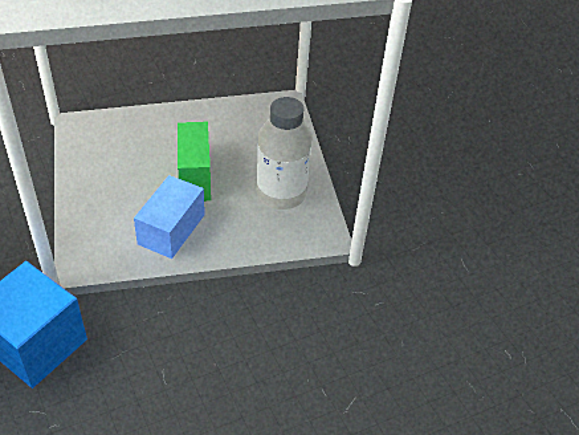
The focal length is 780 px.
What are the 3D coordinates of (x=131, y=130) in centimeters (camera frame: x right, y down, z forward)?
(-16.9, -9.3, 82.3)

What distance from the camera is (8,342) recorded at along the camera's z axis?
0.582 m

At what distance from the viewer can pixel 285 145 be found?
0.700m

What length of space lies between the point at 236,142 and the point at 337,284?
7.94 inches

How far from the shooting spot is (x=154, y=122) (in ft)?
2.735

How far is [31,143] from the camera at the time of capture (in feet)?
2.685

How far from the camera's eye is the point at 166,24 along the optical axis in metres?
0.503

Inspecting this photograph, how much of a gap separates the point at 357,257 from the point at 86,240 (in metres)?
0.253

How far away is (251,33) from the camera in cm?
97.3

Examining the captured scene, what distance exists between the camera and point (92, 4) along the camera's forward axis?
50.8cm

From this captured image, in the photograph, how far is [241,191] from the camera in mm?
770

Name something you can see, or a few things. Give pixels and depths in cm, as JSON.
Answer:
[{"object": "cube", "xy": [28, 322], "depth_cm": 59.1}, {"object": "bottle", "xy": [284, 155], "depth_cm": 70.4}, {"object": "block", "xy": [170, 216], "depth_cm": 69.3}]

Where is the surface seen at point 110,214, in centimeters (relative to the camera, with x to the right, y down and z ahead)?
(-17.3, -0.3, 74.1)

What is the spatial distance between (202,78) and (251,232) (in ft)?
0.841
